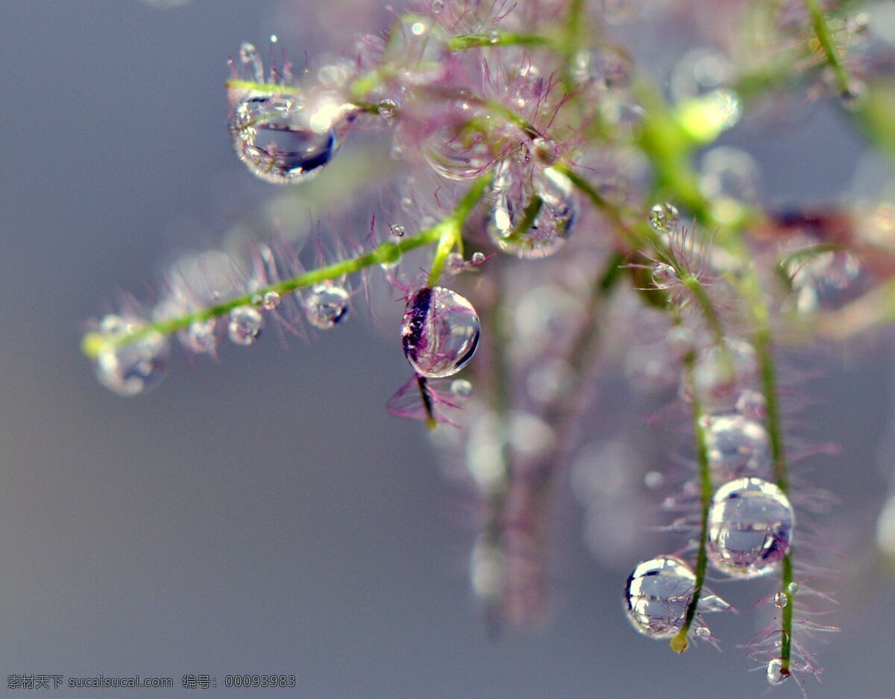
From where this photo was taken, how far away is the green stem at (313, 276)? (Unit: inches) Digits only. 1.3
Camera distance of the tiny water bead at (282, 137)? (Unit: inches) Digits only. 1.3
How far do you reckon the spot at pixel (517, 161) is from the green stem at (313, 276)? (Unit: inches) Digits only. 0.2
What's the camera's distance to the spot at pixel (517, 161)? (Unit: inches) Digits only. 1.3
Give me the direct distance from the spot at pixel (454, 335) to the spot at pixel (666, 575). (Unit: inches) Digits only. 0.3
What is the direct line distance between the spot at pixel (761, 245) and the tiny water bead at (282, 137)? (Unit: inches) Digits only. 0.7
